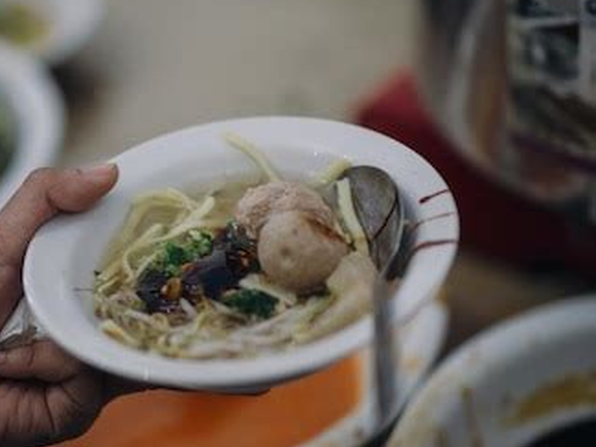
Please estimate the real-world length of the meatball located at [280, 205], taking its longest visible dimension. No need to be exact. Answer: around 4cm
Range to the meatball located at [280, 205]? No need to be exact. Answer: around 77cm
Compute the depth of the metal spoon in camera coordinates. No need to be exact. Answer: around 77cm
